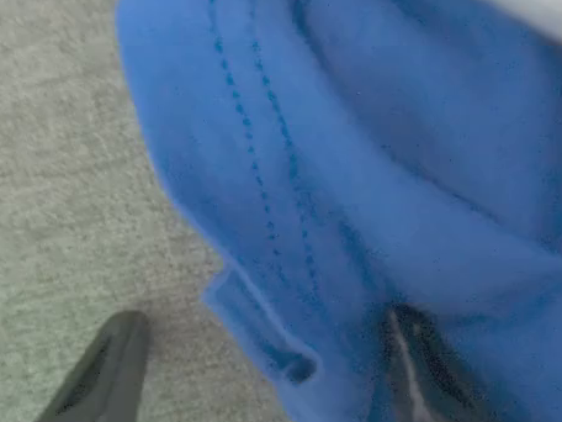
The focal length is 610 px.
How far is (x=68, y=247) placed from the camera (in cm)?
10.1

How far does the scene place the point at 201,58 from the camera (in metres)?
0.091

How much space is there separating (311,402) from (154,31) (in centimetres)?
6.0

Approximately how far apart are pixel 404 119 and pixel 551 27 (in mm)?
24

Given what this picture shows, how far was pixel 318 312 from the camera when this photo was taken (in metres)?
0.093

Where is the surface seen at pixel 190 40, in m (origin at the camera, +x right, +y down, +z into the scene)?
(-0.013, -0.025, 0.091)

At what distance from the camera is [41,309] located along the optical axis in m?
0.102

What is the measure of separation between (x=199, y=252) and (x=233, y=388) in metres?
0.023

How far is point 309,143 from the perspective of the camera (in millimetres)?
91

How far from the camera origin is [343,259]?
94 mm

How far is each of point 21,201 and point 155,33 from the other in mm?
36

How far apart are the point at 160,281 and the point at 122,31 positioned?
0.129 ft

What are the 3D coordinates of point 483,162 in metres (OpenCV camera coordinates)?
(0.030, -0.007, 0.091)

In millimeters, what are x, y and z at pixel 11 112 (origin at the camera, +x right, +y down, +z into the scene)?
(-44, -16, 101)

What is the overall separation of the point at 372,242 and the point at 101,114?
0.048m

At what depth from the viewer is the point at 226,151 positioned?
0.092 metres

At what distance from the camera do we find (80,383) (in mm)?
84

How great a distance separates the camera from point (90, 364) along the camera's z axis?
8.7cm
